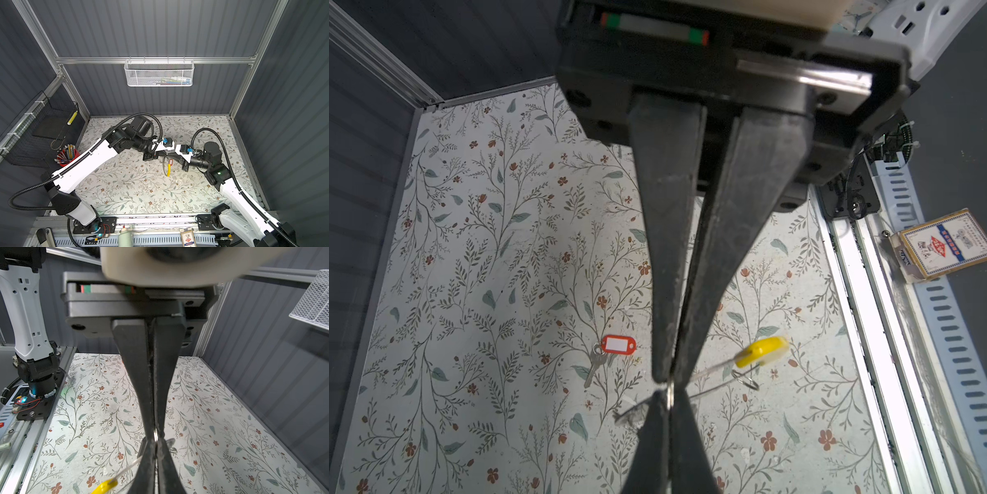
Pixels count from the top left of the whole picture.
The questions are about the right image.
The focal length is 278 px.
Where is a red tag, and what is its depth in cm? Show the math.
Location: (618, 345)
Edge pixels: (600, 342), (636, 346)
Apparent size = √((636 - 600)² + (346 - 342)²) = 36 px
Actual size ≈ 5.0 cm
Depth = focal length × actual size / apparent size = 278 × 5.0 / 36 = 38.6 cm
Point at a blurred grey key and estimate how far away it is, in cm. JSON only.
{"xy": [631, 414], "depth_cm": 35.1}
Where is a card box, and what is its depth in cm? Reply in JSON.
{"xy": [943, 244], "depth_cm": 33.1}
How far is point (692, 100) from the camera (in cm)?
7.4
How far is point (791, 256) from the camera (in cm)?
37.7
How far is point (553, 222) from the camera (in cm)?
45.0
